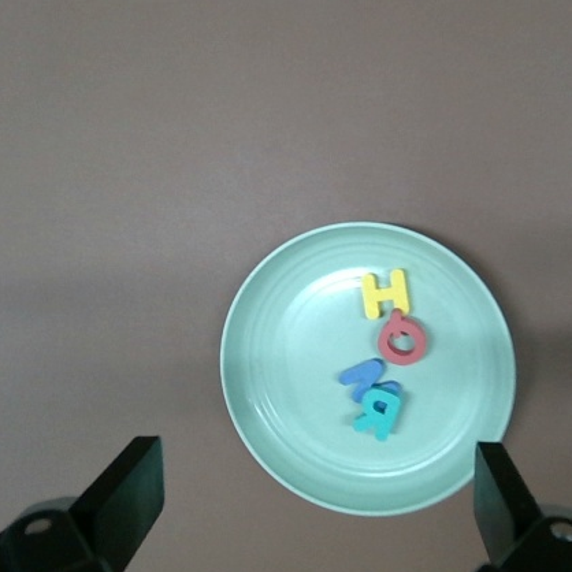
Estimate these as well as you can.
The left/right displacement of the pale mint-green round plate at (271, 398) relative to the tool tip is 0.05m to the left.
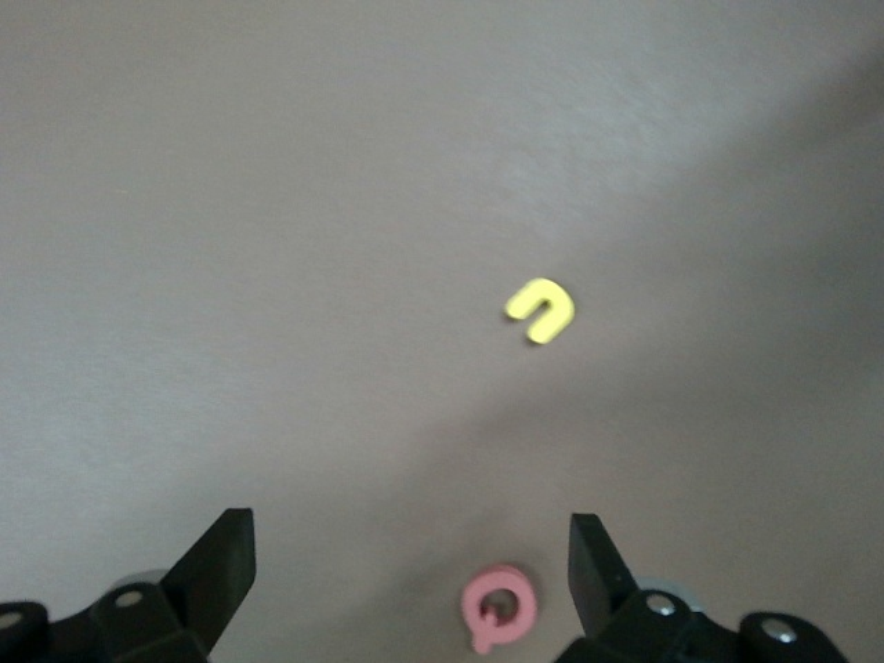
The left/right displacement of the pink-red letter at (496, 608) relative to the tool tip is 0.03m to the right.
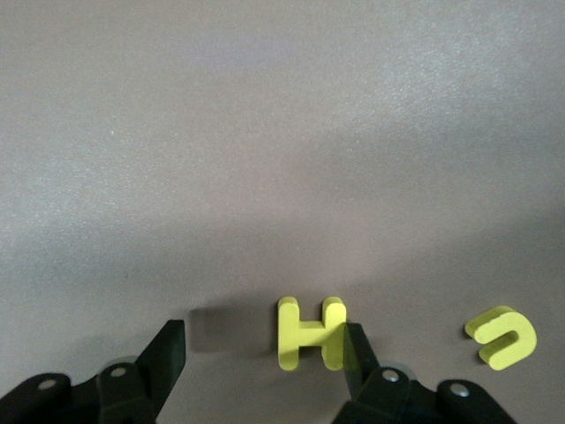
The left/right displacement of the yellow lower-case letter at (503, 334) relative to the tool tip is 0.11m to the right.
